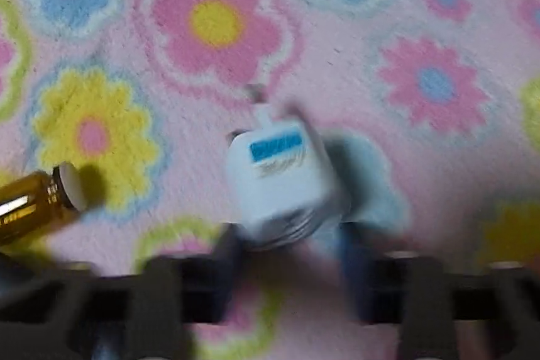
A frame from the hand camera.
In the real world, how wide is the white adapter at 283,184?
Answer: About 1.3 in across.
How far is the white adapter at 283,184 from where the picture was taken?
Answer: Close to 5.4 in.
